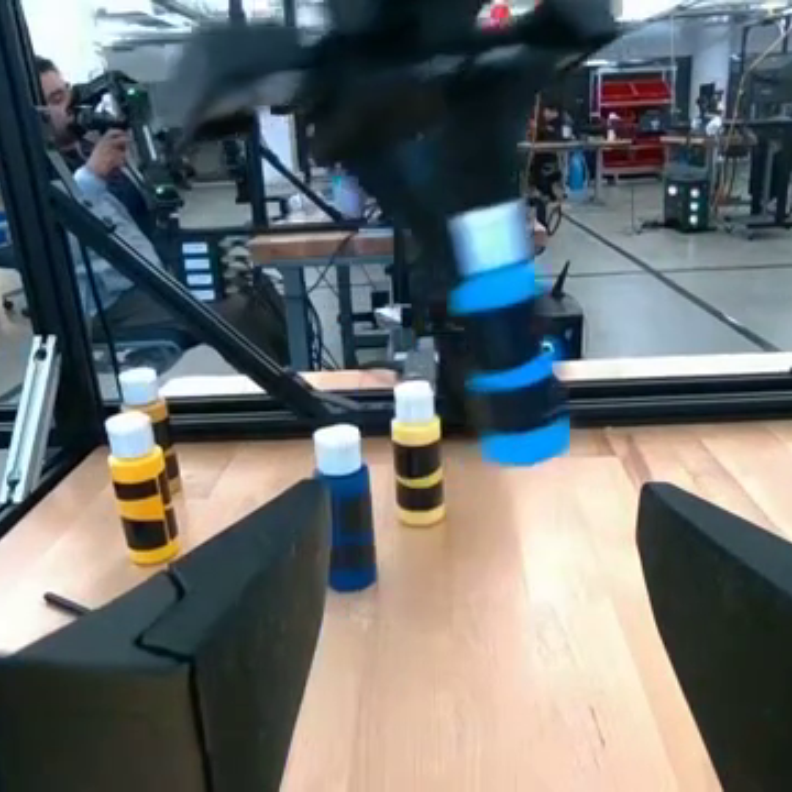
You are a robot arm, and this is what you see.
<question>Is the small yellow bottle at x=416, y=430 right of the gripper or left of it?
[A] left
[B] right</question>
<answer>[A]</answer>
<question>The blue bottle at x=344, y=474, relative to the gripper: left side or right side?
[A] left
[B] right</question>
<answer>[A]</answer>
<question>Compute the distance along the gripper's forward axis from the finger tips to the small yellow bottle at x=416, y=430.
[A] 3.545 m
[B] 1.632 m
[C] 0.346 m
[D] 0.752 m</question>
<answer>[C]</answer>
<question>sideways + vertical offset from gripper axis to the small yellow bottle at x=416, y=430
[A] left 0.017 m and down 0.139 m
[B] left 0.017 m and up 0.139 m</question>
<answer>[A]</answer>
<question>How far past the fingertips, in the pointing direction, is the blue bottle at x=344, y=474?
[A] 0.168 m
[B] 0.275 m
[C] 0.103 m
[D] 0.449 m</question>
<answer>[B]</answer>
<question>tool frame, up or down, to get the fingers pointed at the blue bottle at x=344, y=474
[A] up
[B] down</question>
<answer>[B]</answer>
